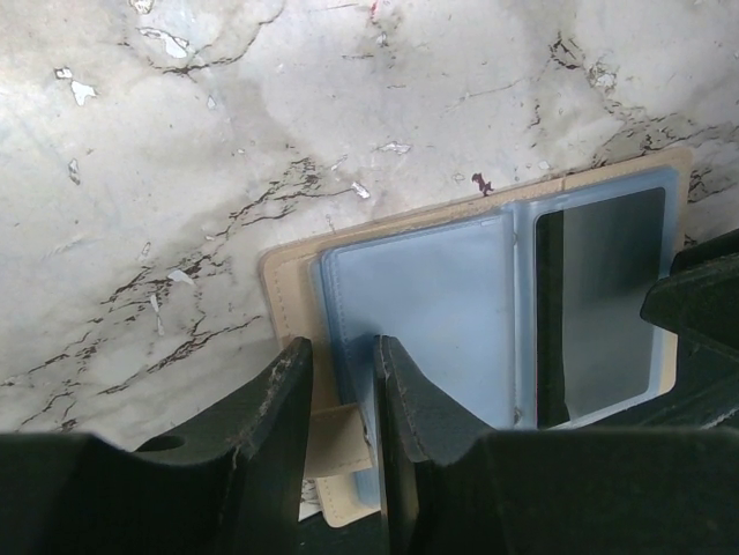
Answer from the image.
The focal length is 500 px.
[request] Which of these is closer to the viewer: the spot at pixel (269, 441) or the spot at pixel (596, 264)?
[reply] The spot at pixel (269, 441).
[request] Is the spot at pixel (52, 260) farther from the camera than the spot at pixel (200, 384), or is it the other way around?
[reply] The spot at pixel (200, 384).
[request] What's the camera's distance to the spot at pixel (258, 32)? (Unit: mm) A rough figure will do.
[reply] 122 mm.
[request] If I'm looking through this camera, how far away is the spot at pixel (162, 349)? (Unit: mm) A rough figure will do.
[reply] 138 mm.
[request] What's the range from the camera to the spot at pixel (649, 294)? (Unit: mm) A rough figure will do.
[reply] 163 mm.
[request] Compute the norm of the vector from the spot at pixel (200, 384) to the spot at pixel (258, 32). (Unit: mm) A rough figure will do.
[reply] 96 mm.
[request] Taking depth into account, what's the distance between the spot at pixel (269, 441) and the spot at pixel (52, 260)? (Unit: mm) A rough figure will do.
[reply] 79 mm.
